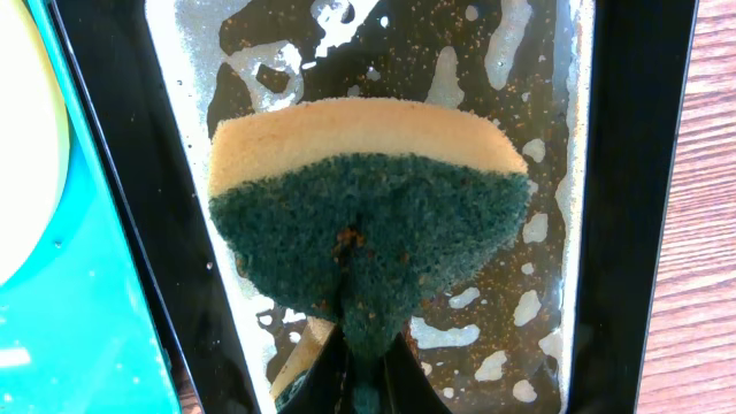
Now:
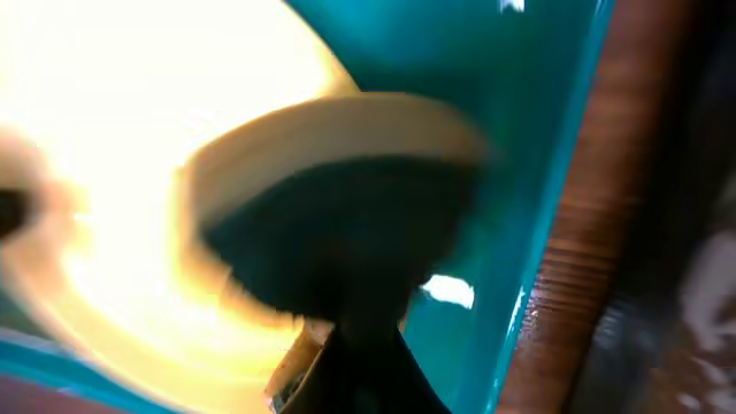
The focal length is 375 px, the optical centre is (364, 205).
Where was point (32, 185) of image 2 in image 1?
out of view
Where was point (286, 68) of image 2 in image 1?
out of view
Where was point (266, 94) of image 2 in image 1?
out of view
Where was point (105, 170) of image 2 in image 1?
out of view
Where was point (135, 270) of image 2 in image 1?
out of view
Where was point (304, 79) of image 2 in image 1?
out of view
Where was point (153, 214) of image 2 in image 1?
out of view
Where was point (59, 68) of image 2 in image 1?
out of view
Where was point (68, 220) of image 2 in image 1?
out of view
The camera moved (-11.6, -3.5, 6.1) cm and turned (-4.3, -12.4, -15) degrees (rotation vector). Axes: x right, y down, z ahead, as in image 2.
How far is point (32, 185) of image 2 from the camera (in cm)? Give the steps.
In image 1: out of view, so can't triangulate
Depth by eye ≈ 16.7 cm
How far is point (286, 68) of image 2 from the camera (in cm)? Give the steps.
In image 1: out of view, so can't triangulate
Depth by eye ≈ 12.2 cm
